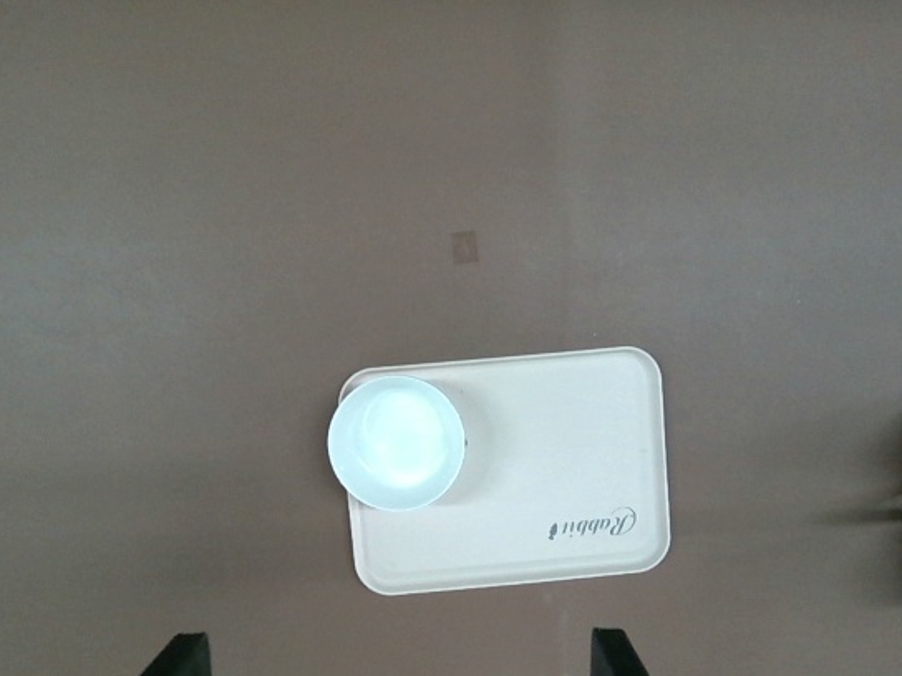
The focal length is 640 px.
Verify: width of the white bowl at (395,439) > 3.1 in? yep
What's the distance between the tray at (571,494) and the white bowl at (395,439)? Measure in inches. Roughly 7.0 in.
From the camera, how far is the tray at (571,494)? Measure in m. About 0.620 m.
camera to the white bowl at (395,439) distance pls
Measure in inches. It's 23.4 in away.
